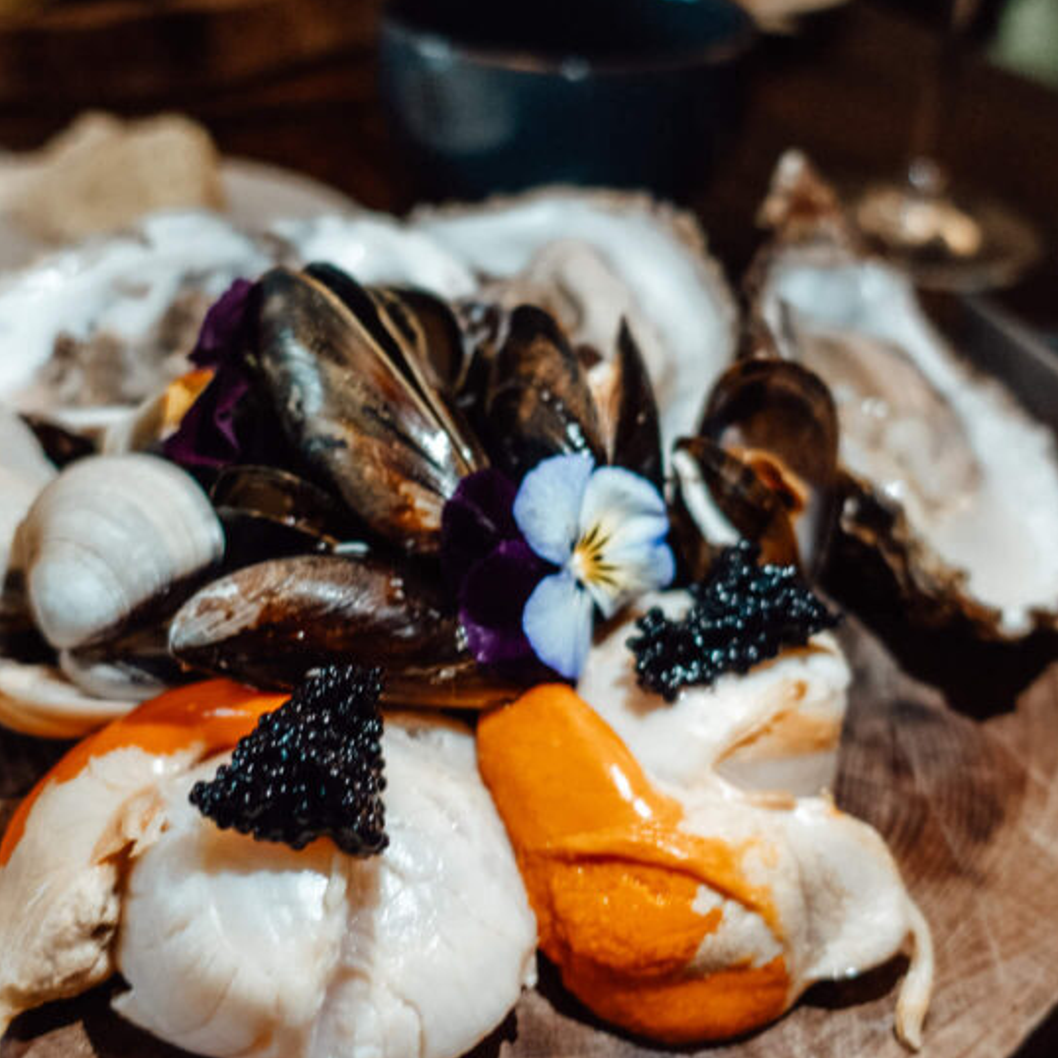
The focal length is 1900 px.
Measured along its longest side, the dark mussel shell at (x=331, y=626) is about 5.5 centimeters.
